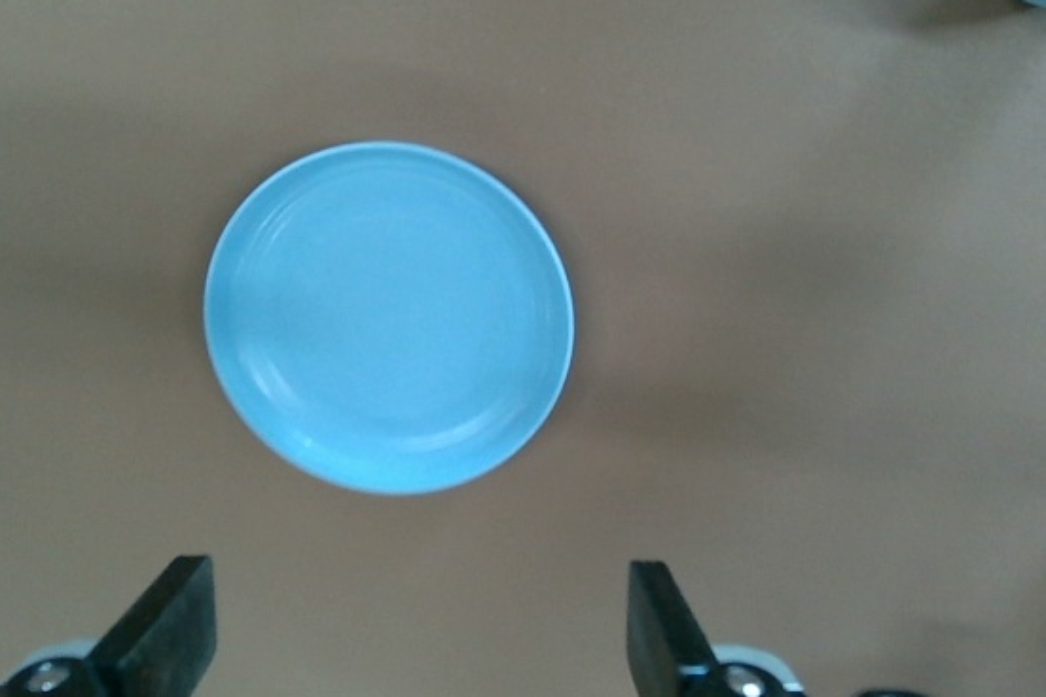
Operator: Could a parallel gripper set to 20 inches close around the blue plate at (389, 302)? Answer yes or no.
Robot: yes
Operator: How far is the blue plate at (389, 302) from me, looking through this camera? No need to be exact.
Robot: around 41 centimeters
